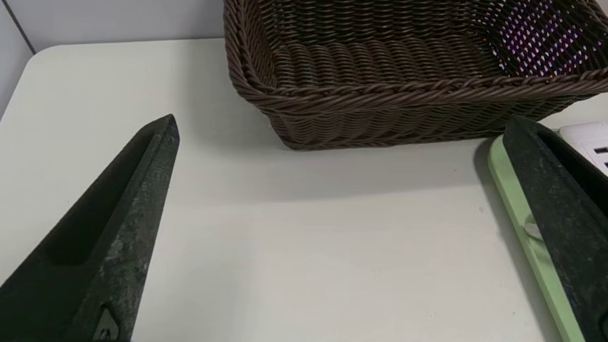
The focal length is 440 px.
| lens-to-dark brown basket at 414,34 distance | 457 millimetres |
| camera range to pixel 592,57 | 336 millimetres |
| pixel 432,102 depth value | 290 millimetres |
| 3D distance between the dark brown basket at 414,34 and pixel 278,250 | 276 millimetres |
| range to pixel 386,317 | 301 millimetres |
| distance pixel 386,317 to pixel 421,336 | 25 millimetres |
